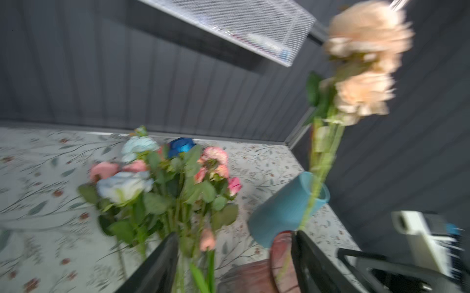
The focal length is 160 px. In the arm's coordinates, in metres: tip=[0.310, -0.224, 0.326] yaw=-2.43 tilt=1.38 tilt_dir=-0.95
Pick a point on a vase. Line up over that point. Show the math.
Vase: pixel (276, 217)
Going straight down, the gripper lands: below the image
Gap right in the image ≈ 0.187 m
Gap up in the image ≈ 0.153 m
Image right, in the arm's axes = (cos(yaw), sin(yaw)) = (cos(-2.43), sin(-2.43)) = (-0.757, -0.653)
Image up, in the arm's axes = (-sin(yaw), cos(yaw)) = (0.653, -0.757)
Move = gap right · image right + gap up · image up = 0.187 · (-0.757, -0.653) + 0.153 · (0.653, -0.757) = (-0.042, -0.238) m
New position = tip + move = (0.310, -0.224) + (-0.042, -0.238) = (0.268, -0.462) m
Length of the move = √((-0.042)² + (-0.238)²) = 0.242 m
Lined up before moving (within 0.02 m)? 0.242 ≥ 0.02, so no
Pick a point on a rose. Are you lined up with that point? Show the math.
Rose: pixel (119, 188)
Going straight down, the gripper lands: below the image
Gap right in the image ≈ -0.132 m
Gap up in the image ≈ 0.141 m
Image right, in the arm's axes = (cos(yaw), sin(yaw)) = (cos(-2.43), sin(-2.43)) = (-0.757, -0.653)
Image up, in the arm's axes = (-sin(yaw), cos(yaw)) = (0.653, -0.757)
Move = gap right · image right + gap up · image up = -0.132 · (-0.757, -0.653) + 0.141 · (0.653, -0.757) = (0.192, -0.021) m
New position = tip + move = (0.310, -0.224) + (0.192, -0.021) = (0.502, -0.245) m
Length of the move = √(0.192² + (-0.021)²) = 0.193 m
Lined up (within 0.02 m)? 0.193 ≥ 0.02, so no
